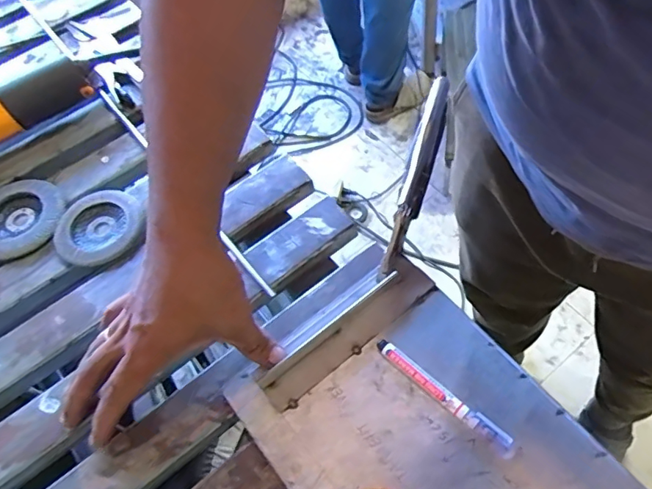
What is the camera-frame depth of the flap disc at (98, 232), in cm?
51.8
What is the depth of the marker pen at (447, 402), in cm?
41.2
